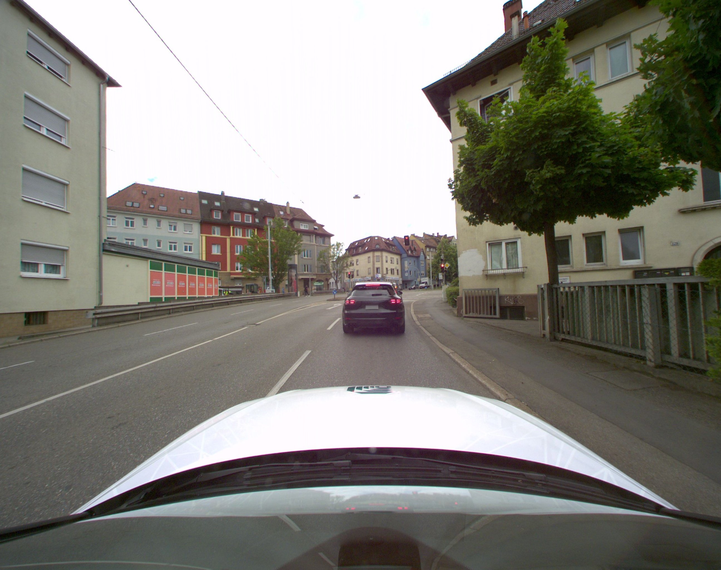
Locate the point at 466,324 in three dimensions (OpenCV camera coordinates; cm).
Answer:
(344, 138, 916)

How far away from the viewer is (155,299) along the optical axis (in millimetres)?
16790

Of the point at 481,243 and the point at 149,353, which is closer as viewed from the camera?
the point at 149,353

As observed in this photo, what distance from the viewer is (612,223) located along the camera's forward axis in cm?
854

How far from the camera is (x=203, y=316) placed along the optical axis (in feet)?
48.0

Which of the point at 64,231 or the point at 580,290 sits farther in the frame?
the point at 64,231

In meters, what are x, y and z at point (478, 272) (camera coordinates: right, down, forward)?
(4.49, -0.41, 10.71)

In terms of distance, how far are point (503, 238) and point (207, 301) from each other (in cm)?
1873

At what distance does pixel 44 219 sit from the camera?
36.1 ft

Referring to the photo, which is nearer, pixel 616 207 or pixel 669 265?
pixel 616 207

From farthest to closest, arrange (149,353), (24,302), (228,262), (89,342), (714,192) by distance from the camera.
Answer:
(228,262)
(24,302)
(714,192)
(89,342)
(149,353)

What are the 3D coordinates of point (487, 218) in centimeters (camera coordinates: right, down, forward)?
(312, -163, 688)

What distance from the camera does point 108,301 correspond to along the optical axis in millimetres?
13756

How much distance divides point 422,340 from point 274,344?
13.1 ft

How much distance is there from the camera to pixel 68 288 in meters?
11.9

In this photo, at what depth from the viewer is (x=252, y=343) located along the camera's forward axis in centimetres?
726

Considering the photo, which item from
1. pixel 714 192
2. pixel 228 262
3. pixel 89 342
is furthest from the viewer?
pixel 228 262

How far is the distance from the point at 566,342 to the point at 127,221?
61.0 m

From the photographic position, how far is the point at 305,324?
35.6 ft

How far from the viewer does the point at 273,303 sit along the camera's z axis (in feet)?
81.3

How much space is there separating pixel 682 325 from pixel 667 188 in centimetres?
248

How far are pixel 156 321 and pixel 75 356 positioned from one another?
7.70m

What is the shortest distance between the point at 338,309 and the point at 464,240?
8677 millimetres
